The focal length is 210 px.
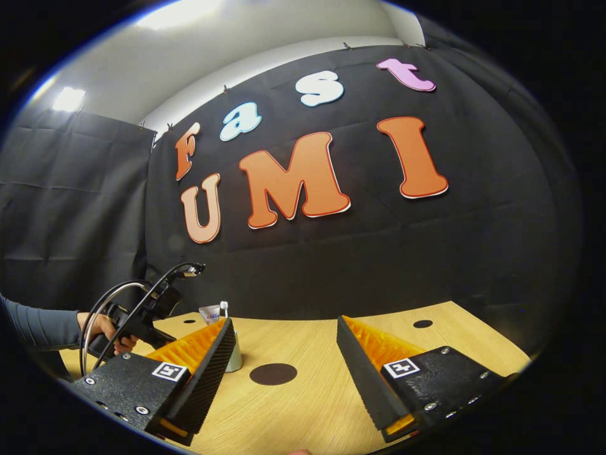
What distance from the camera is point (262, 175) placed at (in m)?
0.679

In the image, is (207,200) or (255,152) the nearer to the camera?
(255,152)

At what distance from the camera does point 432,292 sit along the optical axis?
483 millimetres

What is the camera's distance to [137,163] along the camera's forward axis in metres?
0.905

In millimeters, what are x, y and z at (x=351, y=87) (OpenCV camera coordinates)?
(194, -580, 562)

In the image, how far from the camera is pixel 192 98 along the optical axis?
3.869ft

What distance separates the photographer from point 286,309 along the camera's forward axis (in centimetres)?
65.5

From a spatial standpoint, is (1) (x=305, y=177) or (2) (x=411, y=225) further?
(1) (x=305, y=177)

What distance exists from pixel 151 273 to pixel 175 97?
1.878 metres

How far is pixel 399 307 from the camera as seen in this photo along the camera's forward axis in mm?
520

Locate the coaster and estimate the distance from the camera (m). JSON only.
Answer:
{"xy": [274, 373], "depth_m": 0.288}

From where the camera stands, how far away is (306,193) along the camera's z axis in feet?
2.025

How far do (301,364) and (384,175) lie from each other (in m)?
0.567

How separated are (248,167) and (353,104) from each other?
0.464 meters

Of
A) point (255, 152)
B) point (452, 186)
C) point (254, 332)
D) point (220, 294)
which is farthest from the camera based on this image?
point (220, 294)

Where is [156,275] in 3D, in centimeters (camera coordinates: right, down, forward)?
(-80.3, 29.8, 88.8)

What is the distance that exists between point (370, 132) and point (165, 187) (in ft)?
3.553

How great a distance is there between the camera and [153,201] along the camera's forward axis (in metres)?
0.939
